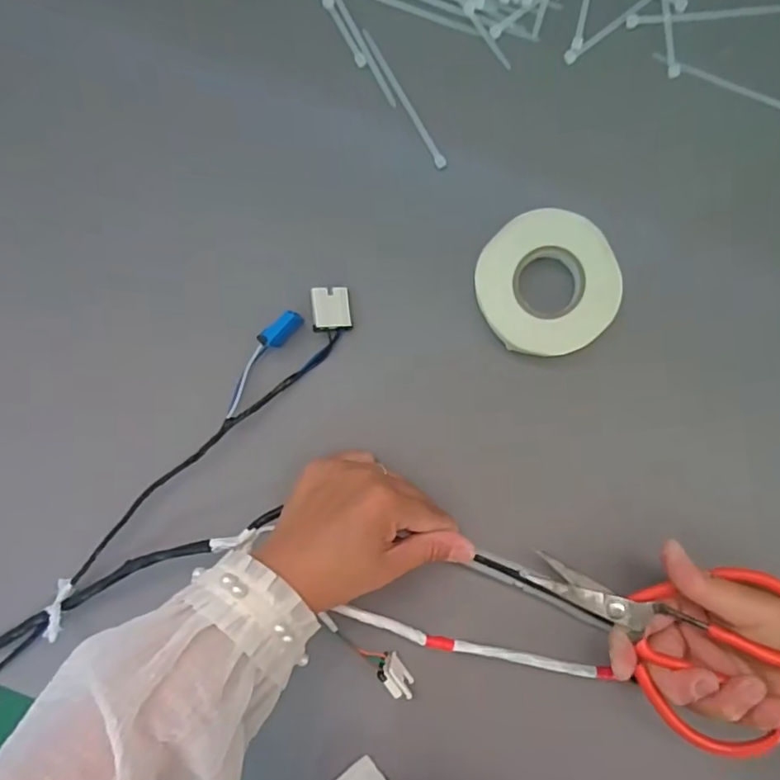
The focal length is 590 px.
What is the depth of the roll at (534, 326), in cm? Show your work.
Edges: (547, 207), (547, 357)
Physical span ≈ 9.4 cm
Span in pixels = 357 − 207 = 150 px
Depth = focal length × physical span / span in pixels = 590 × 9.4 / 150 = 37.0 cm
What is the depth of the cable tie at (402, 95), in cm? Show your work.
Edges: (363, 29), (444, 168)
Physical span ≈ 10.1 cm
Span in pixels = √((444 − 363)² + (168 − 29)²) = 161 px
Depth = focal length × physical span / span in pixels = 590 × 10.1 / 161 = 37.0 cm
